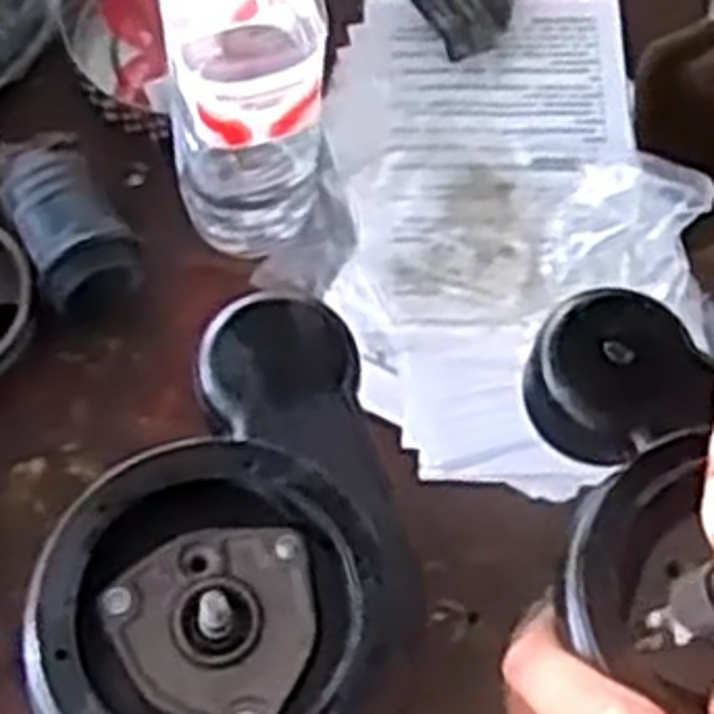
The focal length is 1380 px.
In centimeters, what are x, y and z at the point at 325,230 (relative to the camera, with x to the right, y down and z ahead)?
(-1.6, -6.4, 69.3)

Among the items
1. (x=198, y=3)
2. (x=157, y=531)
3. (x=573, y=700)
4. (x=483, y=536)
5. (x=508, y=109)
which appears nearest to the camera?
(x=573, y=700)

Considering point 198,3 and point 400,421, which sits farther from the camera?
point 400,421

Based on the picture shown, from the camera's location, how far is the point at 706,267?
2.139ft

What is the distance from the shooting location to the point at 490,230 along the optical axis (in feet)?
2.252

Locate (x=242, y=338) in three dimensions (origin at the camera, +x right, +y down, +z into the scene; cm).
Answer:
(-3.9, -0.7, 47.3)

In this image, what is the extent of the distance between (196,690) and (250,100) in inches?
9.78

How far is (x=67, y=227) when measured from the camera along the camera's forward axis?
0.640m

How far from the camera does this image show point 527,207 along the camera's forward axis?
693 mm

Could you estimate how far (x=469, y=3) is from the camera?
2.339 feet

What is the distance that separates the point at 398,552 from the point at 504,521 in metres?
0.206

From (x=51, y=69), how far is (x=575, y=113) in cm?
28.3

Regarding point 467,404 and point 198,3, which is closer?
point 198,3

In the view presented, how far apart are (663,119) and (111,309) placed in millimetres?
296

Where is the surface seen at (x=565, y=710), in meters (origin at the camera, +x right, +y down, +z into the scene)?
(0.062, 0.105, 0.415)

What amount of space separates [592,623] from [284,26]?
279mm

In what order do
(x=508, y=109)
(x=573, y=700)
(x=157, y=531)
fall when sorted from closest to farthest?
(x=573, y=700)
(x=157, y=531)
(x=508, y=109)

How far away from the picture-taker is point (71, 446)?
2.110ft

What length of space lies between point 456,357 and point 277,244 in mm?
106

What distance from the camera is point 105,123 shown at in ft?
2.377

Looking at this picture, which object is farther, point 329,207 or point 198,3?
point 329,207

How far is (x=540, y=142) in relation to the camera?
2.308 ft

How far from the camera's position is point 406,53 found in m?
0.730
